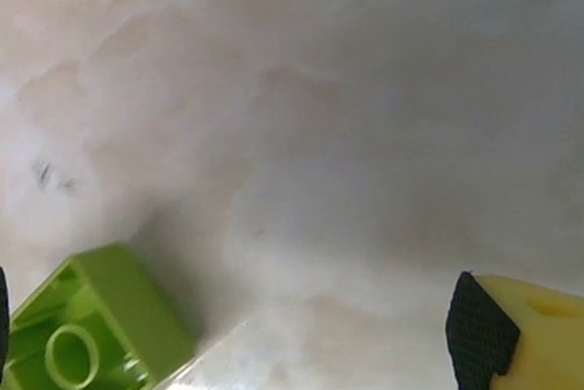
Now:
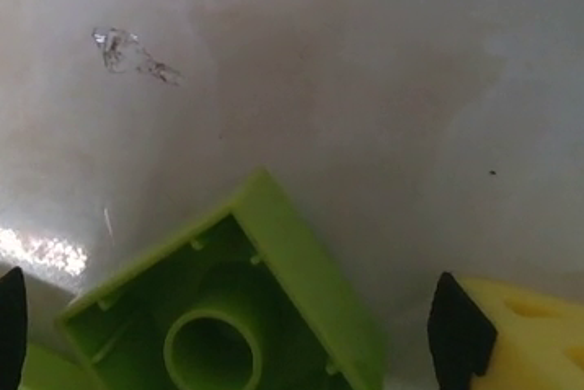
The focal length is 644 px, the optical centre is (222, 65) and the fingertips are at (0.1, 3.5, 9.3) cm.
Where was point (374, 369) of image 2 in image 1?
[167, 363]
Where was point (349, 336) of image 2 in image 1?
[150, 338]
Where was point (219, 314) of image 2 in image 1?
[71, 327]
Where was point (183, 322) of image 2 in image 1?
[56, 334]
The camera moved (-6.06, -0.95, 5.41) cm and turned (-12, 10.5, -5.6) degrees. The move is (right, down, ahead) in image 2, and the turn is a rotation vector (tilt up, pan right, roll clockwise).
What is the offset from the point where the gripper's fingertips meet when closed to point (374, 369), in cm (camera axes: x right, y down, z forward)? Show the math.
In image 1: (167, 363)
Lens distortion: small
With the camera's turn undone = (167, 363) rotated by (12, -10.5, 5.6) degrees = (31, 207)
Parallax in x = 31 - 374 = -343 px
Pixels from centre = 31 - 222 = -191 px
Depth = (focal length * move right - pixels from centre * move ahead) / parallax = (644 * (-6.06) - (-191) * 5.41) / (-343) = (-3902.64 - (-1033.31)) / (-343) = -2869.33 / (-343) = 8.4 cm
Right of the camera = (x - centre x) * depth / focal length = (374 - 222) * 8.4 / 644 = 2.0 cm
Down from the camera = (y - centre y) * depth / focal length = (369 - 65) * 8.4 / 644 = 4.0 cm
Offset = (right, down, depth) - fingertips = (2.0, 4.0, 8.4) - (0.1, 3.5, 9.3) = (1.9, 0.5, -0.9) cm
Between the fingers? yes
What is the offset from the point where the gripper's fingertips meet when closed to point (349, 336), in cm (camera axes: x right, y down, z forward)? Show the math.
In image 1: (150, 338)
Lens distortion: small
With the camera's turn undone = (150, 338) rotated by (12, -10.5, 5.6) degrees = (15, 184)
Parallax in x = 15 - 349 = -334 px
Pixels from centre = 15 - 222 = -207 px
Depth = (focal length * move right - pixels from centre * move ahead) / parallax = (644 * (-6.06) - (-207) * 5.41) / (-334) = (-3902.64 - (-1119.87)) / (-334) = -2782.77 / (-334) = 8.3 cm
Right of the camera = (x - centre x) * depth / focal length = (349 - 222) * 8.3 / 644 = 1.6 cm
Down from the camera = (y - centre y) * depth / focal length = (336 - 65) * 8.3 / 644 = 3.5 cm
Offset = (right, down, depth) - fingertips = (1.6, 3.5, 8.3) - (0.1, 3.5, 9.3) = (1.5, 0.0, -1.0) cm
Between the fingers? yes
